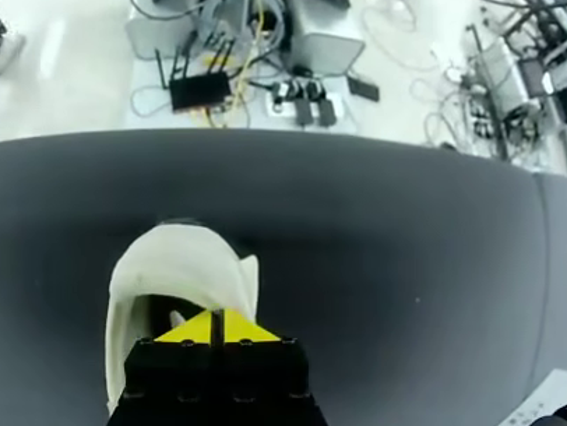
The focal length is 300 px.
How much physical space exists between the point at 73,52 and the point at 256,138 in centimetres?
125.7

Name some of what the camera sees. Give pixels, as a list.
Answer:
- white shoe (172, 268)

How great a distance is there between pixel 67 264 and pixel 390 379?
0.961ft

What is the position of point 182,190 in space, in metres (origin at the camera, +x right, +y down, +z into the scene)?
(-0.074, -0.016, 0.209)

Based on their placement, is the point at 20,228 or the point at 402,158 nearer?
the point at 20,228

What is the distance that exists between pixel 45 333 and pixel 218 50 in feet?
3.223

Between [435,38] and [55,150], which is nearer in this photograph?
[55,150]

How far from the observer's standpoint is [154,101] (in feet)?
2.780

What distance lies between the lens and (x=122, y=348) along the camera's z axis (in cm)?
10.6

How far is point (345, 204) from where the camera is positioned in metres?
0.239

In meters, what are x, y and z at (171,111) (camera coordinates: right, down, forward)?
(-0.352, -0.330, 0.857)

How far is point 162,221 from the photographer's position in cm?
20.2

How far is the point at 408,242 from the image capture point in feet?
0.822

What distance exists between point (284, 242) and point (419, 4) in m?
2.087

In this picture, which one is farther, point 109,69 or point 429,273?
point 109,69

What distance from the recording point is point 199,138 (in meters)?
0.218

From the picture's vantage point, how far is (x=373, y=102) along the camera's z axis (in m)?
1.182

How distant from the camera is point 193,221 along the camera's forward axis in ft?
0.680
